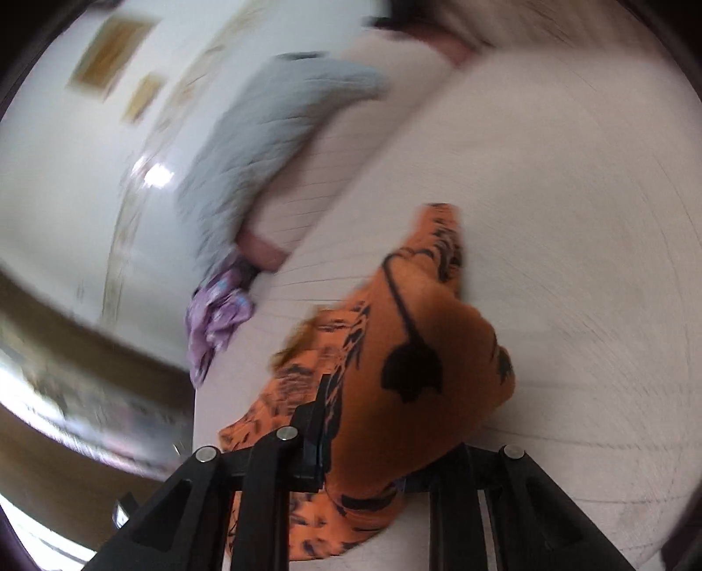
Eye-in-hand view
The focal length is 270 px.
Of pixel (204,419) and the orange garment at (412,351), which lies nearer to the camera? The orange garment at (412,351).
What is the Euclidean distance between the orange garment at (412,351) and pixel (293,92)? 56.9 centimetres.
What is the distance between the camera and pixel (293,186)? 54.6 centimetres.
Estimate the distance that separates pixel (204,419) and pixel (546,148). 93.3 centimetres.
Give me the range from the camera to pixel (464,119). 31.7 centimetres.
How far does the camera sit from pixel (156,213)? 74.2 centimetres.
